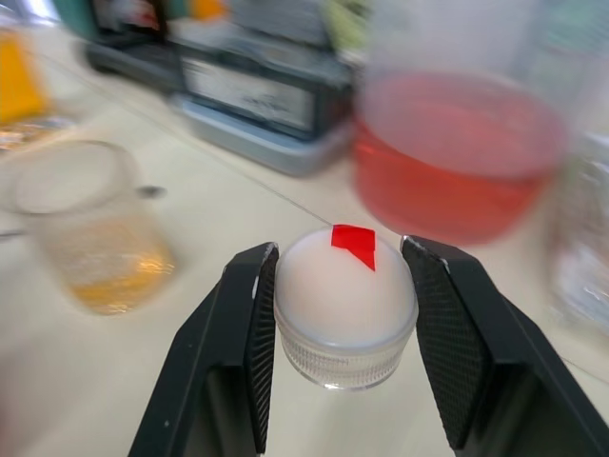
**Between the spot at pixel (332,39) and the cap near (344,306), which is at greater depth?
(A) the spot at pixel (332,39)
(B) the cap near (344,306)**
A

**At what distance from the camera does the spot at pixel (419,288) appear?
(A) 20 centimeters
(B) 9 centimeters
(C) 6 centimeters
(D) 13 centimeters**
B

**From the camera's point of view, is the spot at pixel (147,102) or the spot at pixel (559,334) farther away?
(A) the spot at pixel (559,334)
(B) the spot at pixel (147,102)**
B

**What's the z-distance of the spot at pixel (41,243) from the camera?
(A) 9 centimeters
(B) 19 centimeters
(C) 29 centimeters
(D) 13 centimeters**
B

**Camera distance of the spot at pixel (285,328)?
(A) 8 centimeters
(B) 16 centimeters**
A

**So how far away from us is the spot at pixel (323,232) in this picture?
(A) 10 centimeters
(B) 5 centimeters**
A

**How far do you reckon the spot at pixel (323,232) is from the cap near (344,306)? Answer in centimetres.**
2 centimeters.

